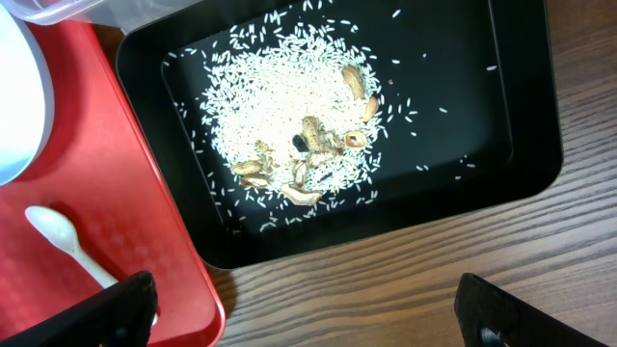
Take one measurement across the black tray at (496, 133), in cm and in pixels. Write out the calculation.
True size: about 27.3 cm
Opposite edges: (152, 149), (551, 59)
Size in the image = sqrt((551 - 152)^2 + (149 - 59)^2) = 409 px
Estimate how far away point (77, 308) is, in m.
0.07
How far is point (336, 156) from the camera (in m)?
0.25
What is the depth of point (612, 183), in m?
0.24
